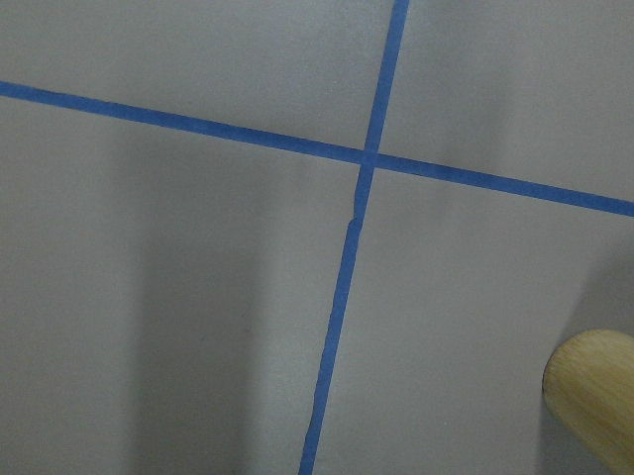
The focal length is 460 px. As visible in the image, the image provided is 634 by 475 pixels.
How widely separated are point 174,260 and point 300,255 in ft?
0.297

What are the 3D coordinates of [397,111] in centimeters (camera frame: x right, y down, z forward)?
(5.5, -8.7, 31.8)

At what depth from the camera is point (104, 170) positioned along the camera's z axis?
32.5 cm

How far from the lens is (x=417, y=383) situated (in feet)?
1.097

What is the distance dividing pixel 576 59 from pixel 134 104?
0.307m

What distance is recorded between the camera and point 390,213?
32.4 cm

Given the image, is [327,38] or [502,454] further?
[502,454]

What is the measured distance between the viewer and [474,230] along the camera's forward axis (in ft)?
1.062

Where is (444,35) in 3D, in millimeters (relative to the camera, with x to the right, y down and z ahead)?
(86, -137, 313)

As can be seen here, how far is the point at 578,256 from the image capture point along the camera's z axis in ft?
1.064

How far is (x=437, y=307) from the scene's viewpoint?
32.9 centimetres

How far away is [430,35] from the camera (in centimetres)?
31.3

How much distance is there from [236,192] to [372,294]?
0.122 m

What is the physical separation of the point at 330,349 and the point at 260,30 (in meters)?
0.231

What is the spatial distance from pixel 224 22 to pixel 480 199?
0.709 feet

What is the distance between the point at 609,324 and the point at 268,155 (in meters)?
0.272

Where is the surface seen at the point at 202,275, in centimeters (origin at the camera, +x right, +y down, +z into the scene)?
(-8.3, 2.9, 33.0)

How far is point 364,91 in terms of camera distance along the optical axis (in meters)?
0.317

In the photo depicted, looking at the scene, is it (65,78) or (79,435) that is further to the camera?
(79,435)

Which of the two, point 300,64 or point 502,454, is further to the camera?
point 502,454

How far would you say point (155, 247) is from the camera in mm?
329
